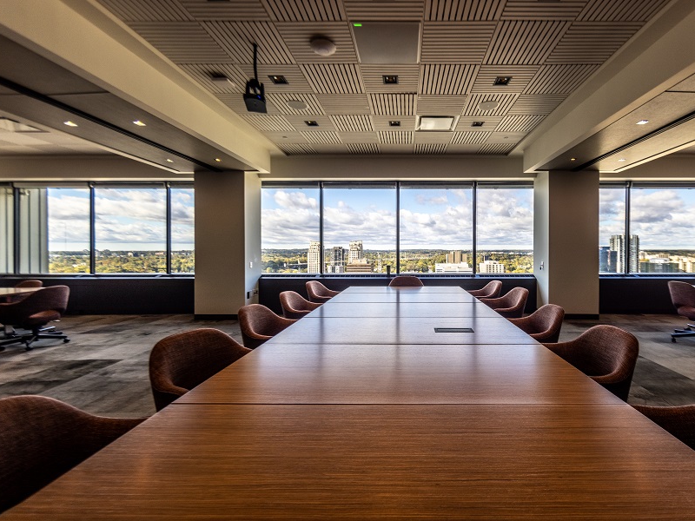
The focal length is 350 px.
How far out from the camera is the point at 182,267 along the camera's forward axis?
28.4 ft

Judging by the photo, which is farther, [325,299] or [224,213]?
[224,213]

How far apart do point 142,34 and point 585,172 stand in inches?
302

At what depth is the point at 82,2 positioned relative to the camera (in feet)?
10.3

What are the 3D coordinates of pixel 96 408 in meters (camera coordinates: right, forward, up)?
(-2.23, 3.28, -1.32)

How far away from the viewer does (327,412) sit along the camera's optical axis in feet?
3.91

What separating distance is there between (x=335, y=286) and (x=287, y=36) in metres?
5.45

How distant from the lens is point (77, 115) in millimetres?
4361

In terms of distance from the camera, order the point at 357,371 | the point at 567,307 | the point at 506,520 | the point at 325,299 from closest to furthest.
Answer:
1. the point at 506,520
2. the point at 357,371
3. the point at 325,299
4. the point at 567,307

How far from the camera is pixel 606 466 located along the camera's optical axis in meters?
0.85

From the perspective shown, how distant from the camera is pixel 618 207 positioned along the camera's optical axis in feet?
25.6

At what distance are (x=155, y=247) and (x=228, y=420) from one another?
28.4ft

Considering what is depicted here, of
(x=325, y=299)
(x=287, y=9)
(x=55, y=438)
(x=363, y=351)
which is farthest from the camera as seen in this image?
(x=325, y=299)

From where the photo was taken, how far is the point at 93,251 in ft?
28.6

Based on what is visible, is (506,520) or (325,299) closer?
(506,520)

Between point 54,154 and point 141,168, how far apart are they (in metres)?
1.89

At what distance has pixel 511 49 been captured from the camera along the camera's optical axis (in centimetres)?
361

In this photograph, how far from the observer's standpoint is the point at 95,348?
546 cm

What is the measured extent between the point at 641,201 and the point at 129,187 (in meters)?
11.9

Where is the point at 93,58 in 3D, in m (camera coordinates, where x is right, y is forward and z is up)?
(-2.34, 3.40, 1.87)

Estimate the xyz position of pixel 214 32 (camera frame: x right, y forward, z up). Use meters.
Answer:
(-1.28, 3.50, 2.21)

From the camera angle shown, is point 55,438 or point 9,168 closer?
point 55,438

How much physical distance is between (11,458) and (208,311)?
6828 mm
